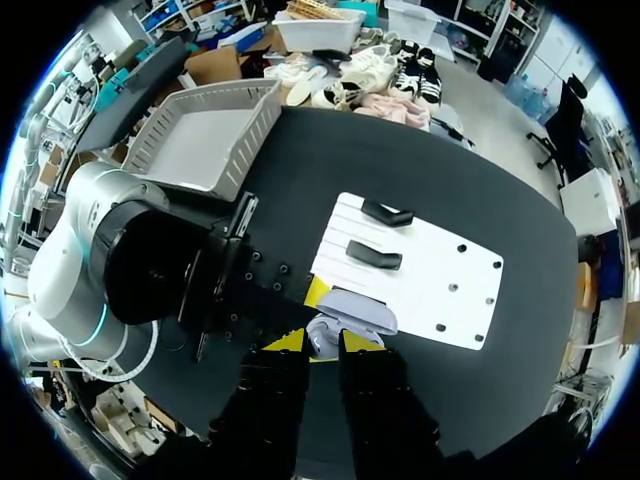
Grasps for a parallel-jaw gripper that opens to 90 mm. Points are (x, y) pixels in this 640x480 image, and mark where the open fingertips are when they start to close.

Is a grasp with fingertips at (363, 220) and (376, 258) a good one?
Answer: No

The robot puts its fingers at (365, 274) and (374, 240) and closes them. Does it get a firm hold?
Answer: Yes

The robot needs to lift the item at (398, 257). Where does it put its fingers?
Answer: [[366, 273], [375, 243]]

